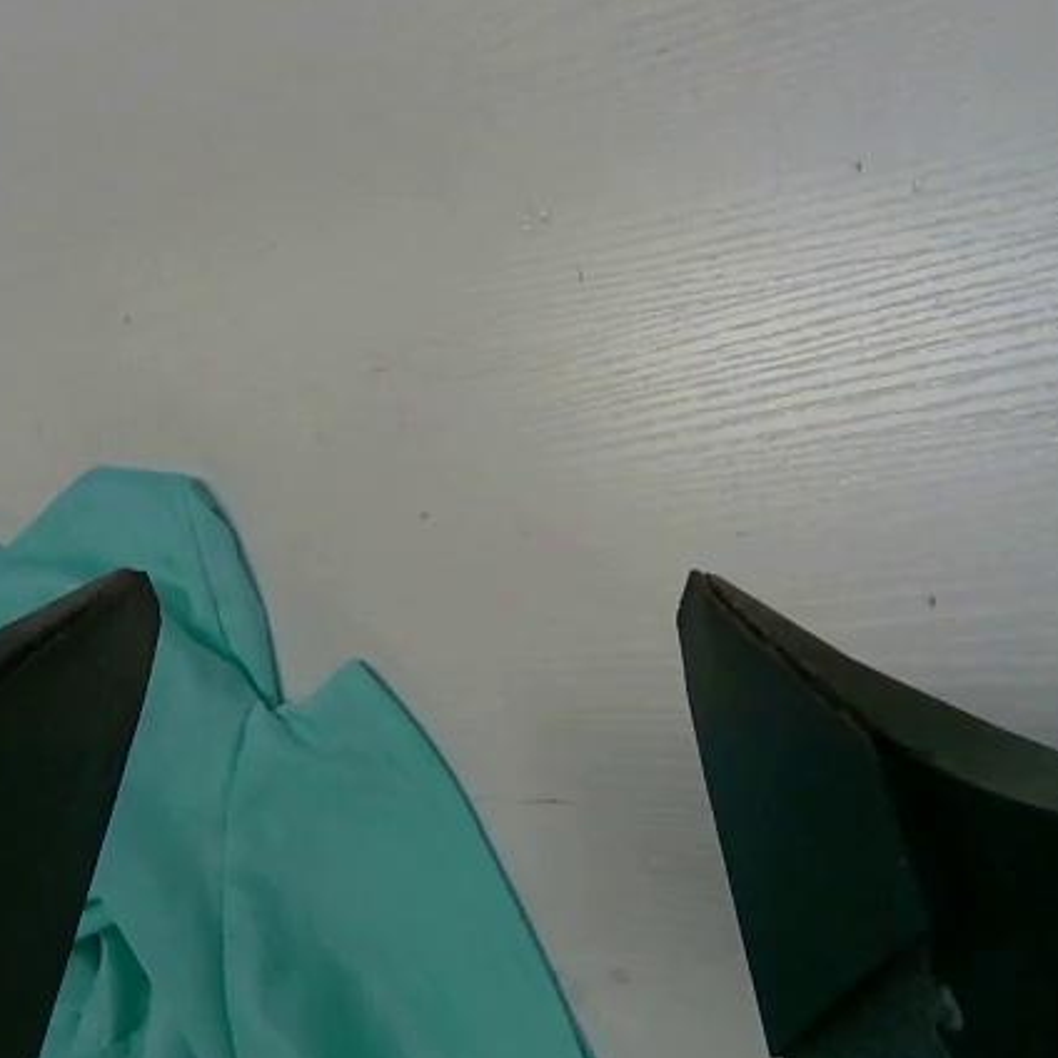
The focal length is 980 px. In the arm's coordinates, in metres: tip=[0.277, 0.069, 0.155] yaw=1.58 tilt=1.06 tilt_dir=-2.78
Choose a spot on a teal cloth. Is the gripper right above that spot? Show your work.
Teal cloth: pixel (303, 907)
Where the gripper would land: (706, 579)
Error right in the image: about -0.135 m
Error up in the image: about -0.112 m
Image right, in the arm's axes = (cos(yaw), sin(yaw)) = (cos(1.58), sin(1.58)) = (-0.009, 1.000)
Image up, in the arm's axes = (-sin(yaw), cos(yaw)) = (-1.000, -0.009)
Move = error right * image right + error up * image up = -0.135 * (-0.009, 1.000) + (-0.112) * (-1.000, -0.009) = (0.113, -0.134) m
Goal = tip + move = (0.277, 0.069) + (0.113, -0.134) = (0.390, -0.065) m
Distance to move = sqrt(0.113^2 + (-0.134)^2) = 0.175 m
Lined up (within 0.02 m)? 0.175 >= 0.02, so no
